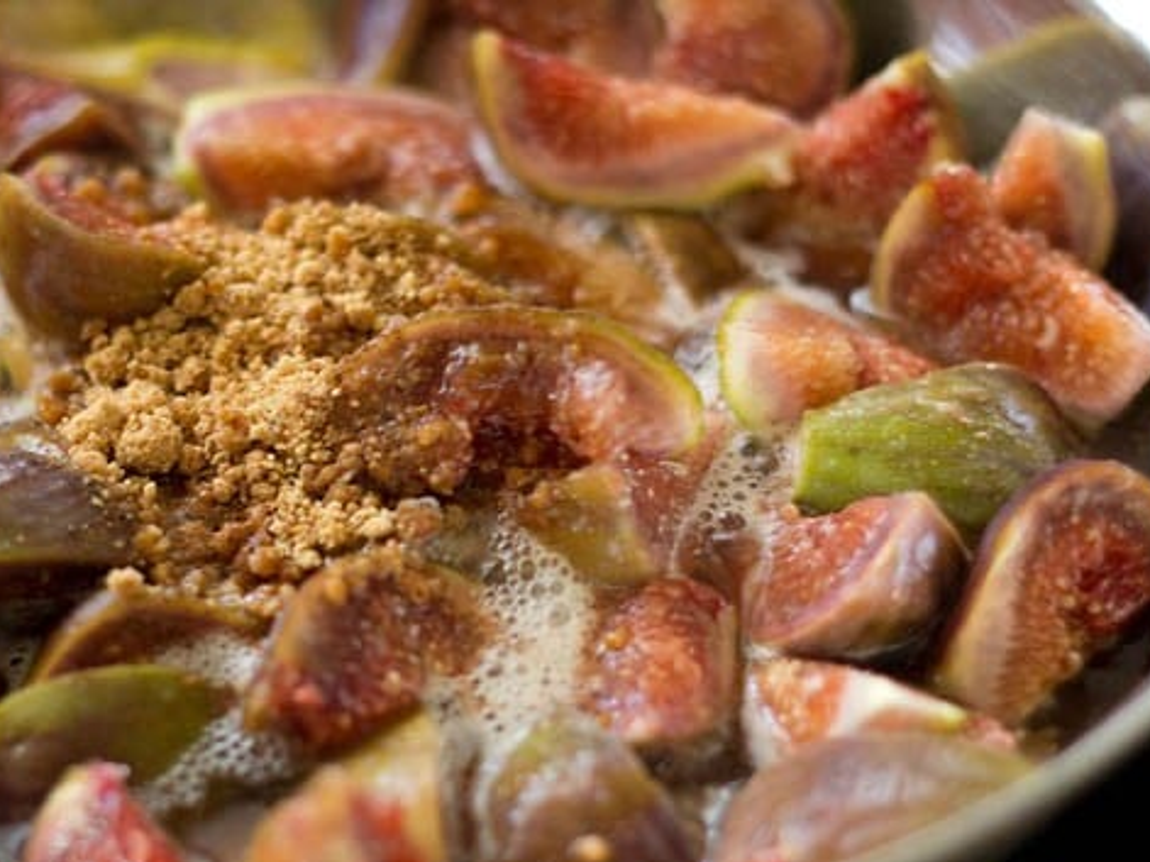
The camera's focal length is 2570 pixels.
the light brown granular powder seen at (255,394) span across - 5.4 cm.
the sliced green fig seen at (509,396) maximum length - 4.4 cm.
real length of the fig half seen at (621,133) - 4.6 cm.
camera range to the fig half seen at (621,133) - 36.6 cm.
